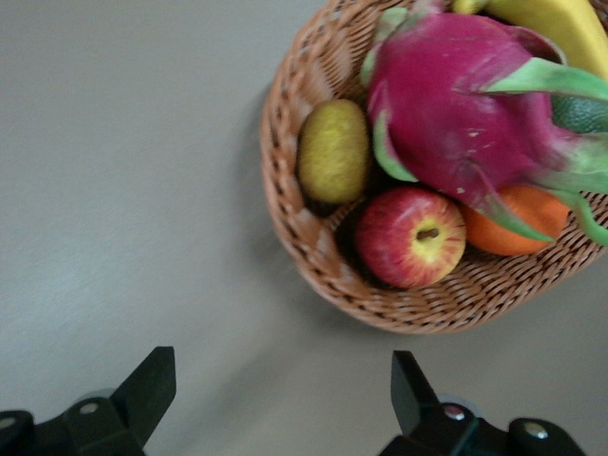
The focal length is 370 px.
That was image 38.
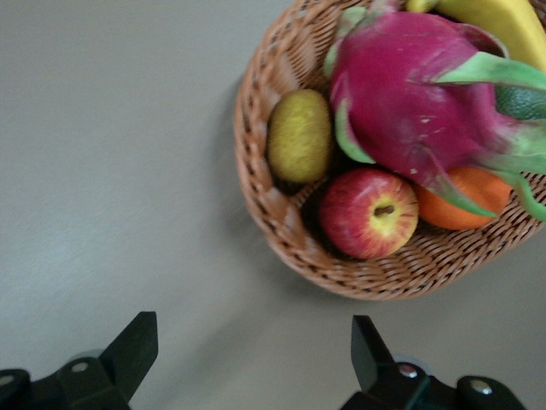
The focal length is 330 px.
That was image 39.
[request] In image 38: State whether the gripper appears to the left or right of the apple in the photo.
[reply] Left
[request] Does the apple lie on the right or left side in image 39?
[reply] Right
